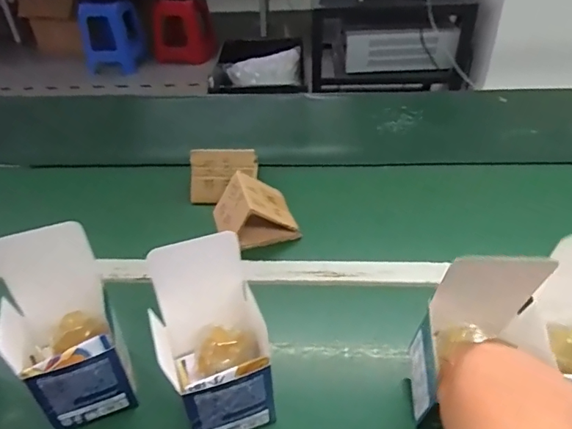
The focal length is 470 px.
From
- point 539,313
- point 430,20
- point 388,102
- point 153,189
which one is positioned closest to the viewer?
point 539,313

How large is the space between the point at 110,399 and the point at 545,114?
0.96 metres

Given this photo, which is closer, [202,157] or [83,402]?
[83,402]

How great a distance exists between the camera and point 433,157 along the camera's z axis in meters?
0.95

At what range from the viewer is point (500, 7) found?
2.04 metres

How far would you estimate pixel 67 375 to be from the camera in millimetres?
418

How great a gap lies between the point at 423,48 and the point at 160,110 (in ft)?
4.90

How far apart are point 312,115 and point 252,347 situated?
29.60 inches

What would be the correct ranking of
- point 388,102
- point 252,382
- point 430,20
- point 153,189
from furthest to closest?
point 430,20 → point 388,102 → point 153,189 → point 252,382

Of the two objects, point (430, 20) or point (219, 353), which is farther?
point (430, 20)

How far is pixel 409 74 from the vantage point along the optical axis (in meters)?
2.34

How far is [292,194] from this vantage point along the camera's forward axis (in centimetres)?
87.0

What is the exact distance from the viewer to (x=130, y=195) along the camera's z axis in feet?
2.97

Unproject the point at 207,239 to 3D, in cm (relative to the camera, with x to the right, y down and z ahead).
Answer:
(-7.0, 2.3, 41.6)

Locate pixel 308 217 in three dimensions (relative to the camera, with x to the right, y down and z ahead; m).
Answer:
(0.041, 0.008, 0.876)

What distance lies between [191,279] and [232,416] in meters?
0.13

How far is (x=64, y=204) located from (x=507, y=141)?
853 mm

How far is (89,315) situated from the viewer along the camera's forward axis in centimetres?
45.3

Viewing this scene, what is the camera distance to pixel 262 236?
683 millimetres

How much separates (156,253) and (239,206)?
284mm

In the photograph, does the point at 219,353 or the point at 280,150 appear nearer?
the point at 219,353

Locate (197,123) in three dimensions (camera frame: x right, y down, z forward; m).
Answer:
(-0.211, -0.211, 1.135)

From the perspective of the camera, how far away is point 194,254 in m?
0.42
